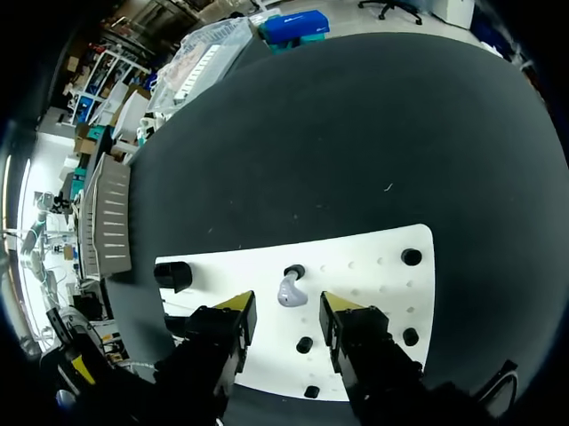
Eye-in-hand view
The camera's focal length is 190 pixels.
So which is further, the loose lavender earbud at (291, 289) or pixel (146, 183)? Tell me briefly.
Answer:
pixel (146, 183)
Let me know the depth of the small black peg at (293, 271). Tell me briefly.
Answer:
I'd estimate 4.8 inches.
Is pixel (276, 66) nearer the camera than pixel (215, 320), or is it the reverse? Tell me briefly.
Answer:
It's pixel (215, 320).
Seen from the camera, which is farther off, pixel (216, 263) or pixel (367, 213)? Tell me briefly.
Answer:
Farther: pixel (216, 263)
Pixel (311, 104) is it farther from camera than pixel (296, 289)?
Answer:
Yes.
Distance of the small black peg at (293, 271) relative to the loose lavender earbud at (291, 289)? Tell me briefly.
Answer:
Around 0.8 inches, point to point.
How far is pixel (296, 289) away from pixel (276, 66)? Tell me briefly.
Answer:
Roughly 9.1 inches.
